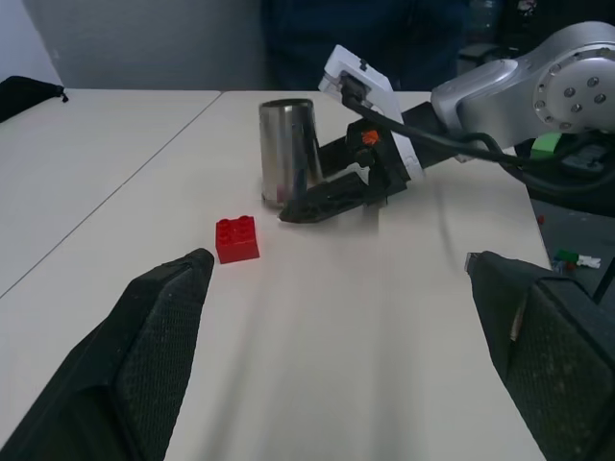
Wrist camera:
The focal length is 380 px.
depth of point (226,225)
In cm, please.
30
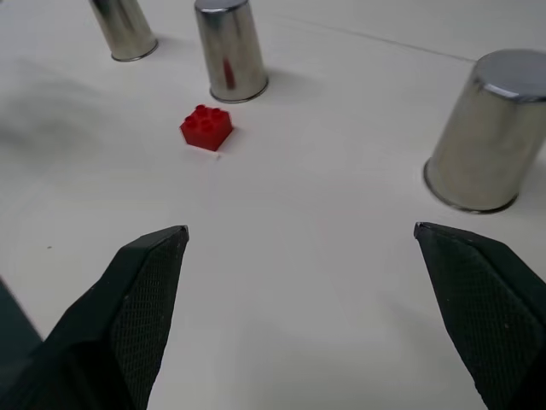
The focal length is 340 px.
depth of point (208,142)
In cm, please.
27
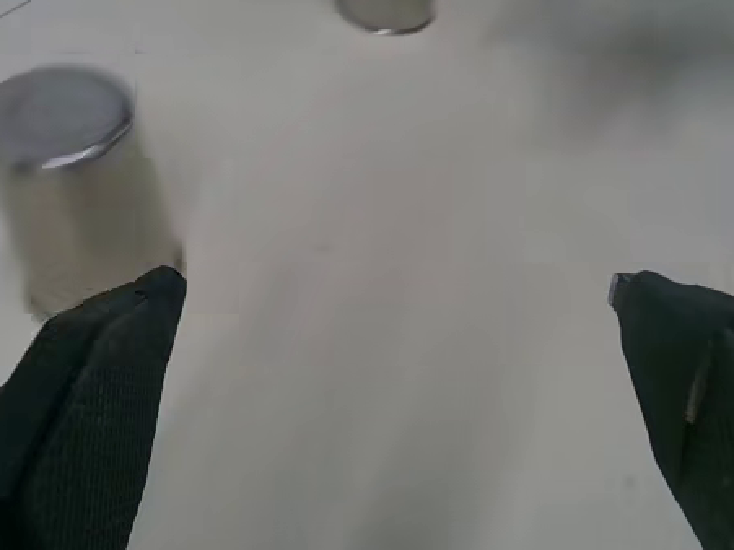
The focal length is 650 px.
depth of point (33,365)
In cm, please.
7
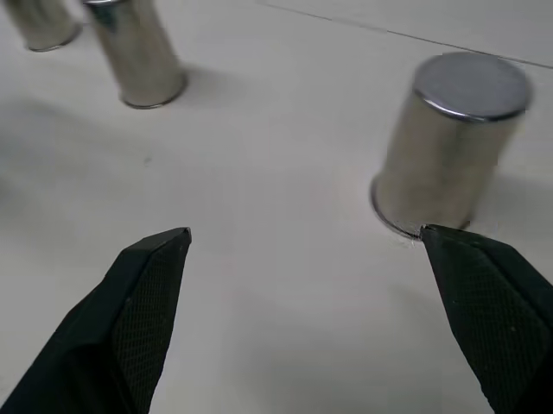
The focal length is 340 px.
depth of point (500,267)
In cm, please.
7
